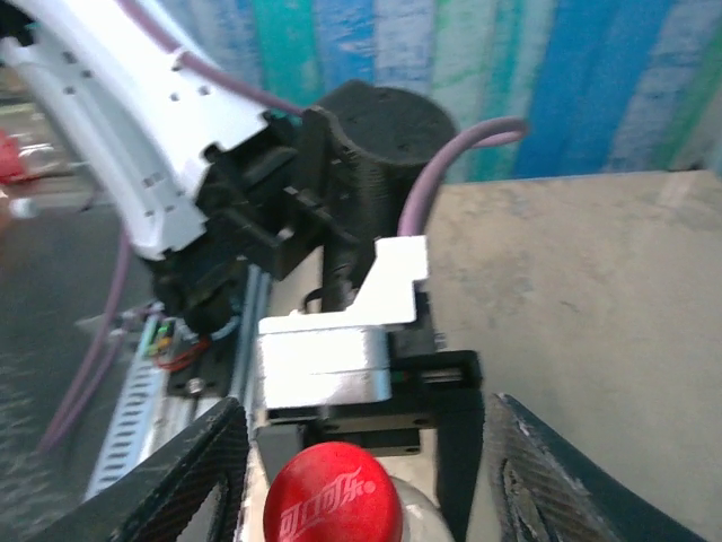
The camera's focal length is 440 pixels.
State the lateral offset of the red cap near (333, 492) with respect to the gripper tips. Answer in cm. Answer: left by 0.7 centimetres
Measure how far the red cap near (333, 492) sits above or below the gripper's centerline in the wrist view. Answer in cm. Answer: down by 1.0 centimetres
